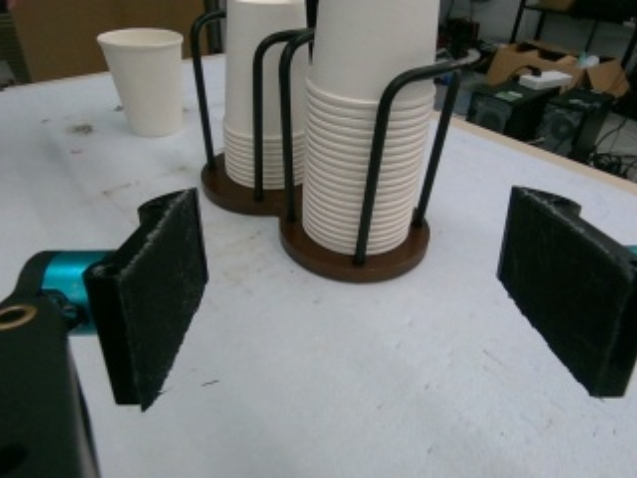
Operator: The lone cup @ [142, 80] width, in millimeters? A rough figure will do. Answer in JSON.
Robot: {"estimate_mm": 62}
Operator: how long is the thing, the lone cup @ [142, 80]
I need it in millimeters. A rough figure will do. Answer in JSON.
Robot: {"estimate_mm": 114}
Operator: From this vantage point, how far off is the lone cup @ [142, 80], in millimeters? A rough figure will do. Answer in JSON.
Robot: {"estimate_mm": 407}
